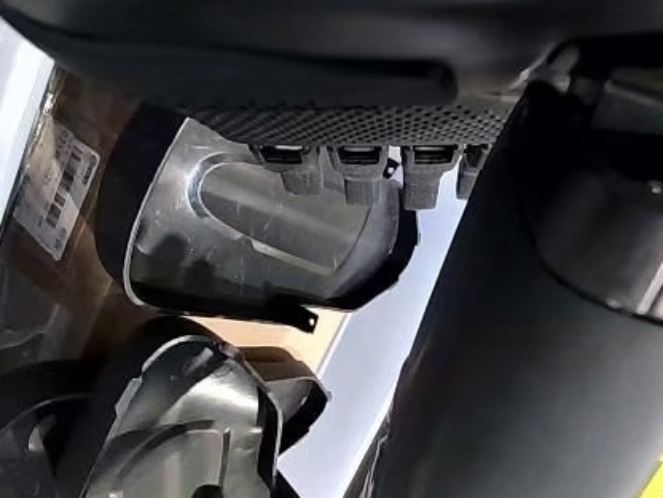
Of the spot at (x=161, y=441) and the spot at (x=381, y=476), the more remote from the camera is the spot at (x=161, y=441).
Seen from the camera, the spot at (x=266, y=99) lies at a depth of 0.065 metres.
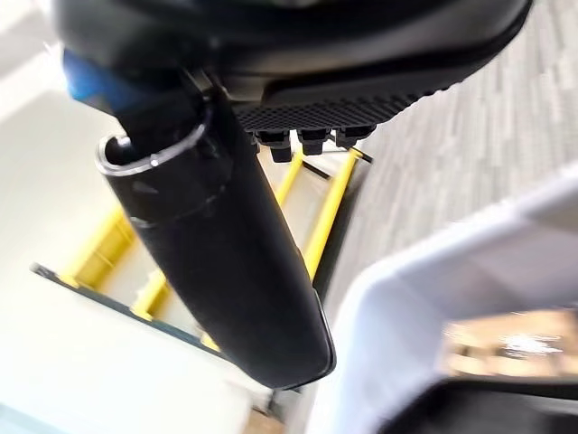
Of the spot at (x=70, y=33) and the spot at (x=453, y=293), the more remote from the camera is the spot at (x=453, y=293).
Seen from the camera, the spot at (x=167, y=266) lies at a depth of 0.062 metres.
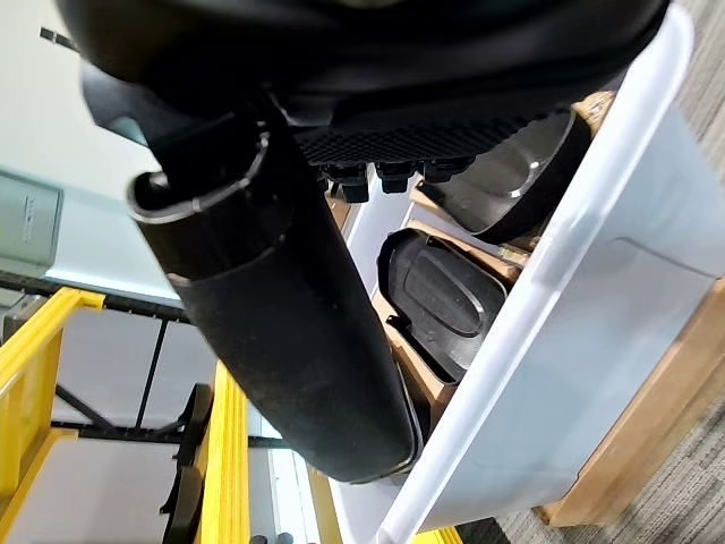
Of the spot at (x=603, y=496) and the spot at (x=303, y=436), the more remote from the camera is the spot at (x=603, y=496).
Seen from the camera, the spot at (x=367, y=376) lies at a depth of 0.067 metres.
